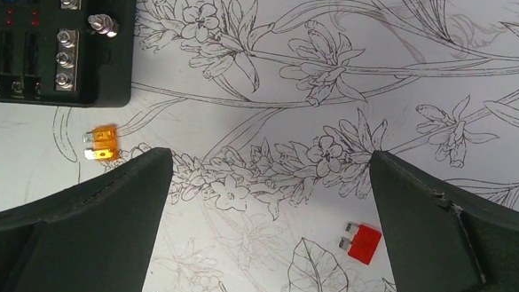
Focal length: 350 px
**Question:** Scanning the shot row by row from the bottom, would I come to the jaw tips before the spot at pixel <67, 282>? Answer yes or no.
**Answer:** no

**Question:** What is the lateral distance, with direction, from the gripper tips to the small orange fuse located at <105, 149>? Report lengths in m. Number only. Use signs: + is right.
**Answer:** -0.089

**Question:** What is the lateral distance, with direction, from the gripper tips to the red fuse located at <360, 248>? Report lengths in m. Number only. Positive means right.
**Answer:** +0.052

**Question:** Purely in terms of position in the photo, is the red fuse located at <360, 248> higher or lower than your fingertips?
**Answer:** lower

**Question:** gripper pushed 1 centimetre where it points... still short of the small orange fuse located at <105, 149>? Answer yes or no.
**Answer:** yes

